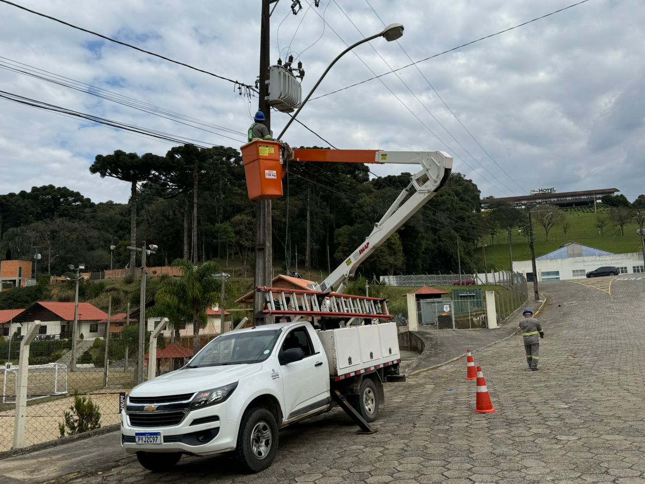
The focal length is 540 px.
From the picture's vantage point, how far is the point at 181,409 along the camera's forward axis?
6159mm

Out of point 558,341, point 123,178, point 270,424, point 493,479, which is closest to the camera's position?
point 493,479

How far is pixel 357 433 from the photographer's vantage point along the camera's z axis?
8.47 meters

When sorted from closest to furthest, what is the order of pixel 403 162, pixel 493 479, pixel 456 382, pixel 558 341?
pixel 493 479, pixel 403 162, pixel 456 382, pixel 558 341

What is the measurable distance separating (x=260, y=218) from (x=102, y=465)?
531 centimetres

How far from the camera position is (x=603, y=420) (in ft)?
25.9

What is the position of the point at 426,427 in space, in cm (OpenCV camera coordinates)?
(162, 288, 841)

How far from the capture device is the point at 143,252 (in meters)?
16.7

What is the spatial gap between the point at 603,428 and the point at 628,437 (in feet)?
1.98

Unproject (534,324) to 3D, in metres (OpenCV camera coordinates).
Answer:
(5.59, 2.16, 14.12)

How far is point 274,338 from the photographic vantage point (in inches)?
301

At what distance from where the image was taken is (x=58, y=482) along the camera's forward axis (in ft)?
23.3

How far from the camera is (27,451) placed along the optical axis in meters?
8.88

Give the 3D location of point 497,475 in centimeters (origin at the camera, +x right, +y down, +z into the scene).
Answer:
(182, 243, 562)

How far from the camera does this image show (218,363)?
7540mm

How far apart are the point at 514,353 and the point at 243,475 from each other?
1538 cm

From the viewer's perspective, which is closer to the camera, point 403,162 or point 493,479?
point 493,479

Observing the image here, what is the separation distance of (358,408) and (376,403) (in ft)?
2.01

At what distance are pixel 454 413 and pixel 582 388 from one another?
3.39 meters

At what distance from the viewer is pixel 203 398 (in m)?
6.15

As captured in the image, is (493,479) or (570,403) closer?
(493,479)

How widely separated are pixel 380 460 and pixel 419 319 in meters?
28.8

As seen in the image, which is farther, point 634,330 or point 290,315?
point 634,330
